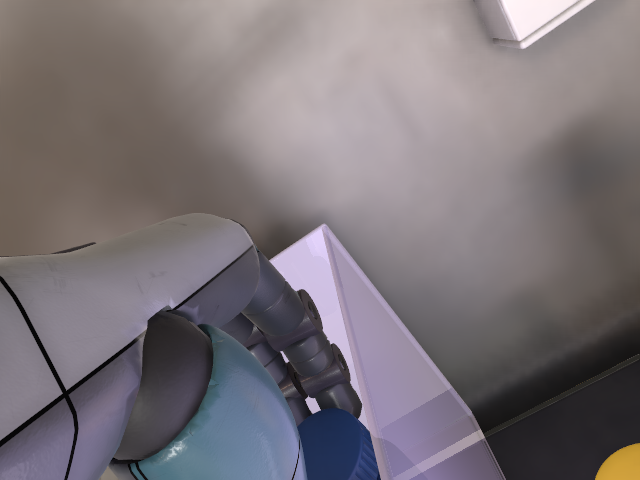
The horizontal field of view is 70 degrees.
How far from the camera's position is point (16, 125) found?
0.713ft

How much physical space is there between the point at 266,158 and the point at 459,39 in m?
0.109

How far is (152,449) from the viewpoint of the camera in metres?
0.089

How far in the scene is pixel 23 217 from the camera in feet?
0.780

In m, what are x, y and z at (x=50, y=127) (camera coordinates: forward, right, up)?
(0.219, -0.129, 0.054)

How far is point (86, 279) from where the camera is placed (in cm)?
8.5

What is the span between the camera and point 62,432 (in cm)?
6.8

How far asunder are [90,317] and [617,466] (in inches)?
7.22

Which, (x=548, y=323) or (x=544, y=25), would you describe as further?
(x=548, y=323)

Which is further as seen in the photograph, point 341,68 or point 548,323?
point 548,323

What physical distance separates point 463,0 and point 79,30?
17.2 centimetres

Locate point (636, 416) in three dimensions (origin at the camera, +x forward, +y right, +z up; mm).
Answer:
(240, 166, -93)

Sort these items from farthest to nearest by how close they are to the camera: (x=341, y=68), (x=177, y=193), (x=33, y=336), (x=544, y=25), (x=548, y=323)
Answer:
(x=548, y=323)
(x=177, y=193)
(x=341, y=68)
(x=544, y=25)
(x=33, y=336)

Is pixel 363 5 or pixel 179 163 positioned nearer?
pixel 363 5

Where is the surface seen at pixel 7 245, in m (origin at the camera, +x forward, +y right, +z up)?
(0.244, -0.167, -0.003)

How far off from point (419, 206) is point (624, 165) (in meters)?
0.115

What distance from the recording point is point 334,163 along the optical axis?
0.238 m

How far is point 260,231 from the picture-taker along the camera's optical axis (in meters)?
0.252

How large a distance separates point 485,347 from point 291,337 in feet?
0.538

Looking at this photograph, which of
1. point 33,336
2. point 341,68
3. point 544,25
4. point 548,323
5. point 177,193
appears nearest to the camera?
point 33,336

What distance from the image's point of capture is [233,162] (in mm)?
234

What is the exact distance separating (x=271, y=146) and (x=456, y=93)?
0.096 m

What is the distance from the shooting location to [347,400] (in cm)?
21.0
